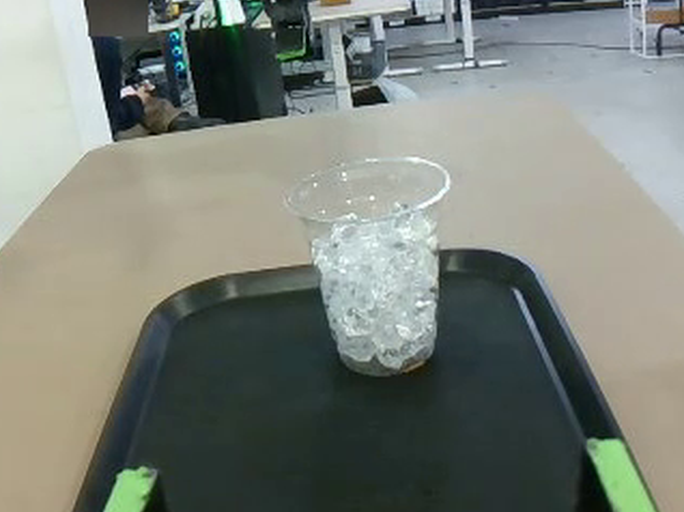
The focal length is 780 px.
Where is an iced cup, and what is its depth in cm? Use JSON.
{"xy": [373, 265], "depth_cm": 38.5}
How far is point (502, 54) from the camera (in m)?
4.96
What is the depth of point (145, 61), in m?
3.68
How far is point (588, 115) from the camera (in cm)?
363.3
